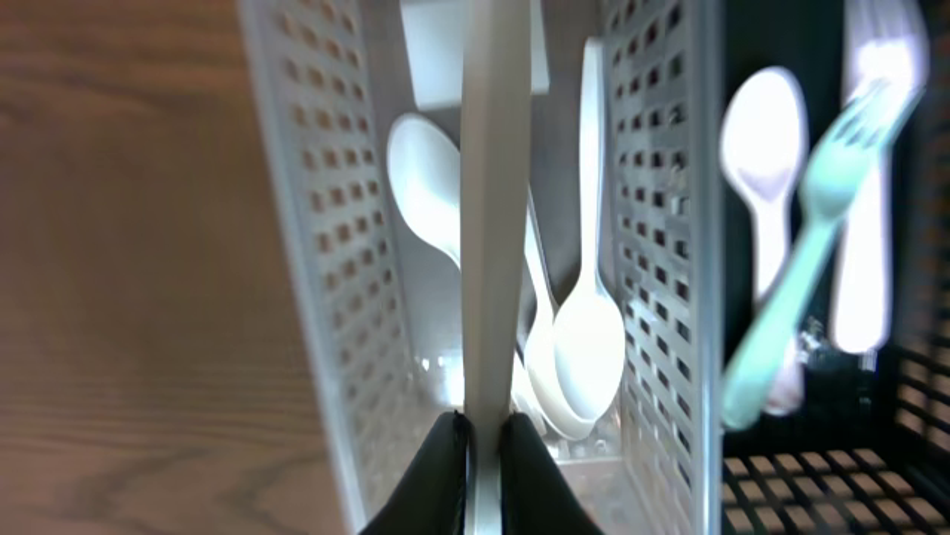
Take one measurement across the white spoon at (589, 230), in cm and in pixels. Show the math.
Actual size ≈ 17.8 cm
Endpoints: (589, 39), (589, 418)
Apparent size = 418 - 39 = 379 px
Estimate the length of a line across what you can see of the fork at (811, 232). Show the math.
Actual size ≈ 15.4 cm
Endpoints: (723, 409), (886, 82)
Apparent size = sqrt((886 - 723)^2 + (409 - 82)^2) = 365 px
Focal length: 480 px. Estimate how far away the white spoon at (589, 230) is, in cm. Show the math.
Depth = focal length * actual size / apparent size = 480 * 17.8 / 379 = 22.5 cm
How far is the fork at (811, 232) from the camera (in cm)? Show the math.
Depth = focal length * actual size / apparent size = 480 * 15.4 / 365 = 20.3 cm
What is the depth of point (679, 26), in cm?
13.9
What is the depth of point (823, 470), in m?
0.219
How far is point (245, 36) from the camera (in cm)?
21.6
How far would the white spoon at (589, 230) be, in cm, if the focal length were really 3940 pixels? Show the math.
Depth = focal length * actual size / apparent size = 3940 * 17.8 / 379 = 185.0 cm
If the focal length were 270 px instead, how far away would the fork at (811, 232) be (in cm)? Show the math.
Depth = focal length * actual size / apparent size = 270 * 15.4 / 365 = 11.4 cm
